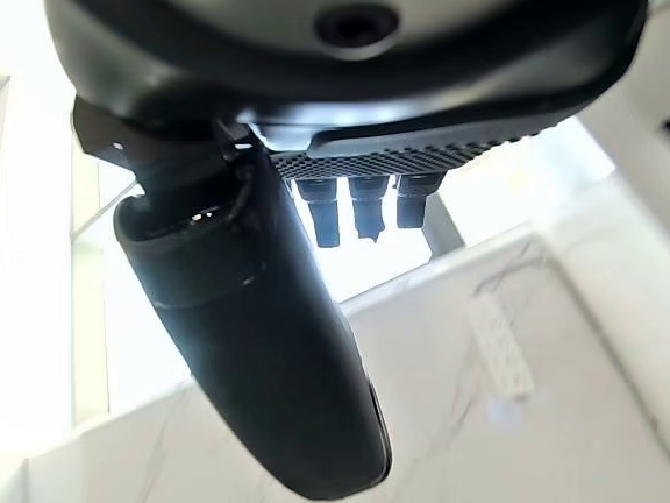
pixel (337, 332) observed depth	7.5 centimeters.
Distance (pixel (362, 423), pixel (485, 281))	74.8 centimeters.
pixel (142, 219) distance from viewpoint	5.9 centimeters.
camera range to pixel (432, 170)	8.9 centimeters.
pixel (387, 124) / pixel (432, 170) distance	3.6 centimeters.
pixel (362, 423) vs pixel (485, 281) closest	Pixel (362, 423).
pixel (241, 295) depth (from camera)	6.3 centimeters.
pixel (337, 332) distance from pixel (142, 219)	4.3 centimeters.
